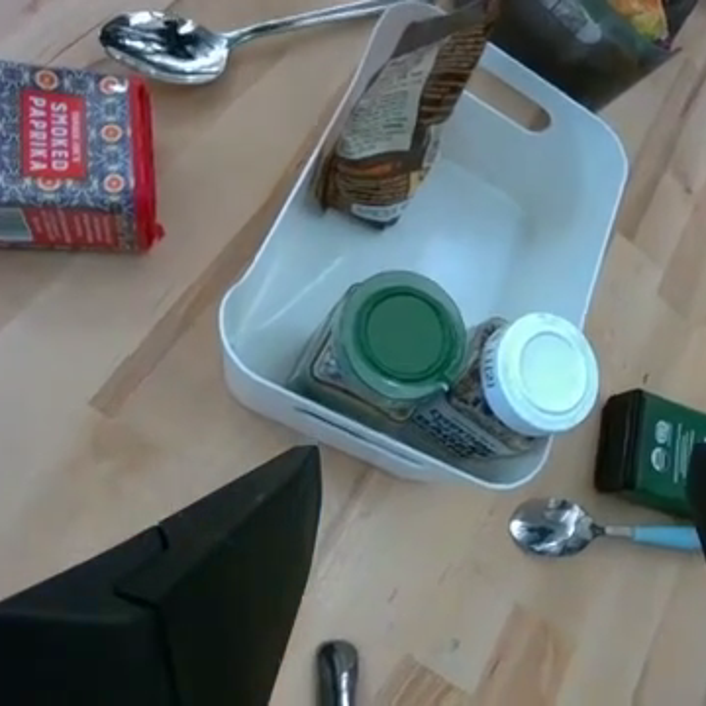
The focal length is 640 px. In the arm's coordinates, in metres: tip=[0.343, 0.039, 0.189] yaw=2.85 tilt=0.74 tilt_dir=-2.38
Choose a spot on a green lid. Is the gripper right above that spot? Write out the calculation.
Green lid: at (403, 328)
Where the gripper would land: (289, 513)
Gap right in the image: about 0.013 m
Gap up in the image: about 0.055 m
Image right, in the arm's axes = (cos(yaw), sin(yaw)) = (cos(2.85), sin(2.85)) = (-0.958, 0.287)
Image up, in the arm's axes = (-sin(yaw), cos(yaw)) = (-0.287, -0.958)
Move = gap right * image right + gap up * image up = 0.013 * (-0.958, 0.287) + 0.055 * (-0.287, -0.958) = (-0.028, -0.049) m
Goal = tip + move = (0.343, 0.039) + (-0.028, -0.049) = (0.315, -0.010) m
Length of the move = sqrt((-0.028)^2 + (-0.049)^2) = 0.056 m
Lined up (within 0.02 m)? 0.056 >= 0.02, so no
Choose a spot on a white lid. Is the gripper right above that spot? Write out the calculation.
White lid: at (540, 373)
Where the gripper would land: (289, 513)
Gap right in the image: about 0.066 m
Gap up in the image: about 0.045 m
Image right, in the arm's axes = (cos(yaw), sin(yaw)) = (cos(2.85), sin(2.85)) = (-0.958, 0.287)
Image up, in the arm's axes = (-sin(yaw), cos(yaw)) = (-0.287, -0.958)
Move = gap right * image right + gap up * image up = 0.066 * (-0.958, 0.287) + 0.045 * (-0.287, -0.958) = (-0.076, -0.024) m
Goal = tip + move = (0.343, 0.039) + (-0.076, -0.024) = (0.267, 0.015) m
Length of the move = sqrt((-0.076)^2 + (-0.024)^2) = 0.080 m
Lined up (within 0.02 m)? 0.080 >= 0.02, so no
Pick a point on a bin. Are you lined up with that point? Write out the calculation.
Bin: at (495, 220)
Where the gripper would land: (289, 513)
Gap right in the image: about 0.108 m
Gap up in the image: about 0.167 m
Image right, in the arm's axes = (cos(yaw), sin(yaw)) = (cos(2.85), sin(2.85)) = (-0.958, 0.287)
Image up, in the arm's axes = (-sin(yaw), cos(yaw)) = (-0.287, -0.958)
Move = gap right * image right + gap up * image up = 0.108 * (-0.958, 0.287) + 0.167 * (-0.287, -0.958) = (-0.151, -0.129) m
Goal = tip + move = (0.343, 0.039) + (-0.151, -0.129) = (0.192, -0.090) m
Length of the move = sqrt((-0.151)^2 + (-0.129)^2) = 0.199 m
Lined up (within 0.02 m)? 0.199 >= 0.02, so no
